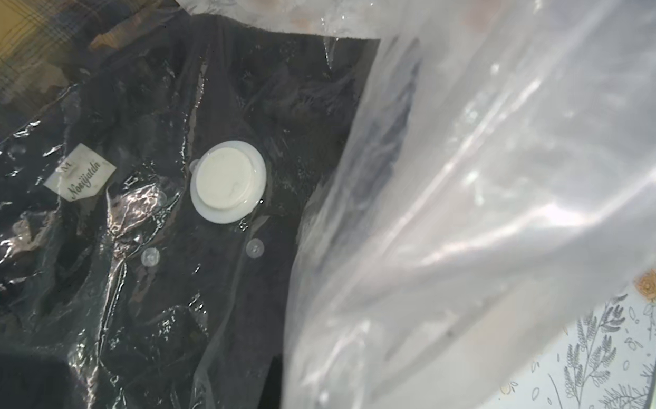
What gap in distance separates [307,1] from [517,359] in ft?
1.05

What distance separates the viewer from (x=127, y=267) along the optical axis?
0.20 metres

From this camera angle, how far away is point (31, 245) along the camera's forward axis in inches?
7.18

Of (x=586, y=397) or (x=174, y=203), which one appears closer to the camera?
(x=174, y=203)

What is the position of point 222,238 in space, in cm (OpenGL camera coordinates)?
(-6.4, -1.8, -21.1)

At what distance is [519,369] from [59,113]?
351mm

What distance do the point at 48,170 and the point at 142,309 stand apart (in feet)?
0.31

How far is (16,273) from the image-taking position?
179mm

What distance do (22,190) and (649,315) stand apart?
464mm

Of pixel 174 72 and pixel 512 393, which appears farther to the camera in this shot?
pixel 512 393

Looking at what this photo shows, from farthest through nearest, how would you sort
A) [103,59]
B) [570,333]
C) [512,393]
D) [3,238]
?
1. [570,333]
2. [512,393]
3. [103,59]
4. [3,238]

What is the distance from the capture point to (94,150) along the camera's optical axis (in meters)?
0.20

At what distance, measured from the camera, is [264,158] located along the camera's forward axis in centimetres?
22.5

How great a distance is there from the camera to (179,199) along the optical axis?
0.21 meters

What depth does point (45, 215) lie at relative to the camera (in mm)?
187

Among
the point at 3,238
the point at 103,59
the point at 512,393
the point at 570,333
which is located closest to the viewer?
the point at 3,238

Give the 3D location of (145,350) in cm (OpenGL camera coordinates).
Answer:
(-10.1, -7.4, -19.1)

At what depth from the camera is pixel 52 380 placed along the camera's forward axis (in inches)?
7.06

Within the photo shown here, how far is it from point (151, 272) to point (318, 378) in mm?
106

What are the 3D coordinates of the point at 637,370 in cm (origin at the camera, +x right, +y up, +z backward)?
(23.2, -11.6, -31.4)

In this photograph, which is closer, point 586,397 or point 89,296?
point 89,296

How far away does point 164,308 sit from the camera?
0.20 metres
